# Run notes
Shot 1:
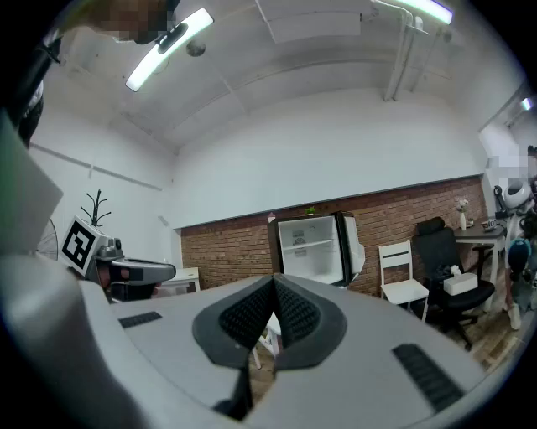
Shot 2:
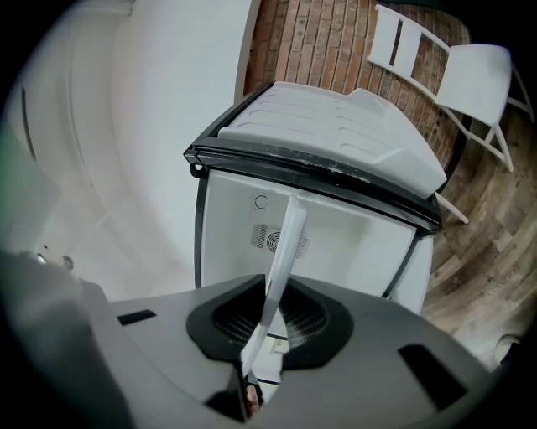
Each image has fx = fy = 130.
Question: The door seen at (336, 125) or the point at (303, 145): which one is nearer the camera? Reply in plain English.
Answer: Between the point at (303, 145) and the door seen at (336, 125), the nearer to the camera turns out to be the point at (303, 145).

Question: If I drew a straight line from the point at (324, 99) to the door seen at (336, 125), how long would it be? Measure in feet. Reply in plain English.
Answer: The 3D distance between the point at (324, 99) and the door seen at (336, 125) comes to 0.5 feet.

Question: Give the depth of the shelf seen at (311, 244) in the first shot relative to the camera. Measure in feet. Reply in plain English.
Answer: The camera is separated from the shelf seen at (311, 244) in the first shot by 2.4 feet.

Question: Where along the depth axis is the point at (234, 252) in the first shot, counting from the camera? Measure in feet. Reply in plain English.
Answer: The camera is separated from the point at (234, 252) in the first shot by 5.2 feet.

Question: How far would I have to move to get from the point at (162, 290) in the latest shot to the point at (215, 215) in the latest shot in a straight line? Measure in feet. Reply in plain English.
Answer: Measured point to point, the point at (162, 290) in the latest shot and the point at (215, 215) in the latest shot are 9.7 feet apart.

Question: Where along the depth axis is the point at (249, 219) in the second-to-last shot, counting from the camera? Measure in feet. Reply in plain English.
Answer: The point at (249, 219) in the second-to-last shot sits 5.2 feet from the camera.

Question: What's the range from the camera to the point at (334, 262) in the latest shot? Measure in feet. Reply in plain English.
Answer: From the lens, the point at (334, 262) in the latest shot is about 1.4 feet away.

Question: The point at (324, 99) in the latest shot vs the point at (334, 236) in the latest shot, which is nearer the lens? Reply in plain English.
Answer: Comparing the point at (324, 99) in the latest shot with the point at (334, 236) in the latest shot, the nearer to the camera is the point at (324, 99) in the latest shot.

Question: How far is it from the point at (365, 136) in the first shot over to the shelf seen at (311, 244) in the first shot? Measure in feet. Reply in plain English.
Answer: Measured in 3D, the distance from the point at (365, 136) in the first shot to the shelf seen at (311, 244) in the first shot is 4.9 feet.

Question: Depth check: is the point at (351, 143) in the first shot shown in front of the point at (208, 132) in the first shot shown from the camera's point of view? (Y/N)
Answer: Y

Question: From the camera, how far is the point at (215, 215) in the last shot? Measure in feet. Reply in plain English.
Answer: Measured from the camera, the point at (215, 215) in the last shot is 0.8 feet away.

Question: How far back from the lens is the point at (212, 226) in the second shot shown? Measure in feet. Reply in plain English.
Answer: The camera sees the point at (212, 226) in the second shot shown at a depth of 0.8 feet.

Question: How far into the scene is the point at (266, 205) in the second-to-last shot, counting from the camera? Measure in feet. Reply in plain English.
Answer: The point at (266, 205) in the second-to-last shot appears at a camera distance of 4.7 feet.

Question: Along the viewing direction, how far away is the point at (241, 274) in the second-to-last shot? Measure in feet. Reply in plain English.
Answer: In camera coordinates, the point at (241, 274) in the second-to-last shot has a depth of 5.0 feet.

